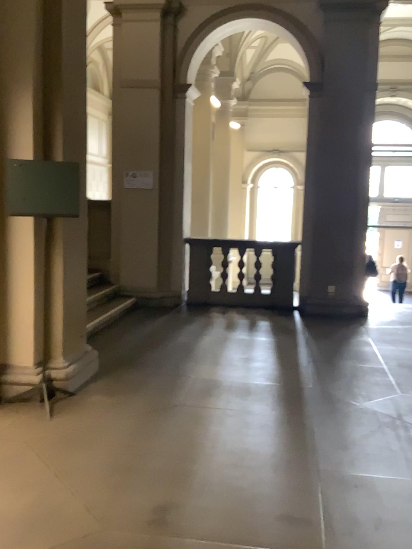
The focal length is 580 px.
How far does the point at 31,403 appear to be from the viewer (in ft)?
14.4

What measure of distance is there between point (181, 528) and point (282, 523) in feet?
1.61

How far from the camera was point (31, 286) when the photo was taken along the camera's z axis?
446 cm

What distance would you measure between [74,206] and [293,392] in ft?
7.51

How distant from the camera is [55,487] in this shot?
123 inches

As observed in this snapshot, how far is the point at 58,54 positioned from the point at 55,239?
4.75 feet

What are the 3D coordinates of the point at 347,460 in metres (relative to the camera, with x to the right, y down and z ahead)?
(0.85, 1.12, 3.55)

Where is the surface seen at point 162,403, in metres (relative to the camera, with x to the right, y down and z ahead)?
(-0.33, 0.98, 4.45)

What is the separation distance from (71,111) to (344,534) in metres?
3.64

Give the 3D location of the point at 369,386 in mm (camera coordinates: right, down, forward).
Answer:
(1371, 943, 4922)

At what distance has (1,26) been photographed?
418 cm

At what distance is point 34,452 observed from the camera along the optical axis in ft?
11.6

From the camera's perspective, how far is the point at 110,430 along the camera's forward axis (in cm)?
391

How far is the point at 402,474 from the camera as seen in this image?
3395 millimetres

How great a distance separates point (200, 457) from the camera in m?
3.54

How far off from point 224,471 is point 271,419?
882 millimetres

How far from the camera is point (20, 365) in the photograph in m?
4.60
